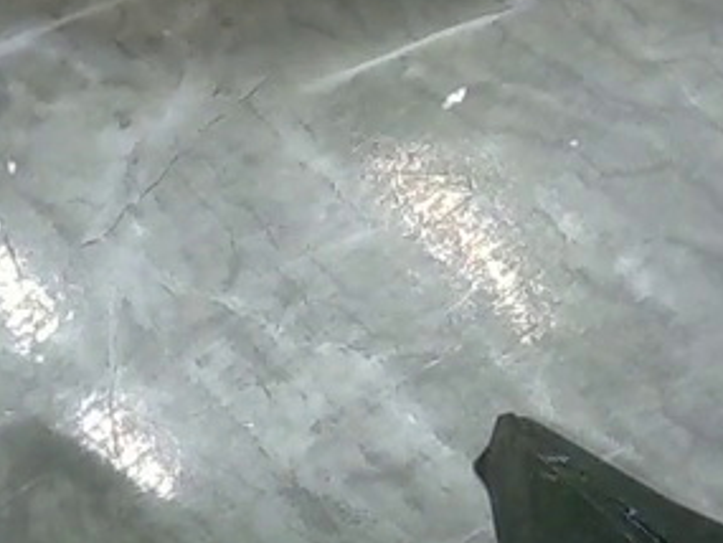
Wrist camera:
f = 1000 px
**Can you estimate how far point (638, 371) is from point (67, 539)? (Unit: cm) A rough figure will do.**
roughly 9 cm

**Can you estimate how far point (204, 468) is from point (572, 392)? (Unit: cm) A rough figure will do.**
roughly 6 cm

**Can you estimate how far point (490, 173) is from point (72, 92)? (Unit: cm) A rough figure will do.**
roughly 7 cm

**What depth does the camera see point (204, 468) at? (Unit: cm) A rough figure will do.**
I'd say 16 cm.

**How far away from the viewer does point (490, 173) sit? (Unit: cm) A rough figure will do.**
Approximately 16 cm.

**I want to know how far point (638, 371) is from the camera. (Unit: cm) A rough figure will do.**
16 cm or so.

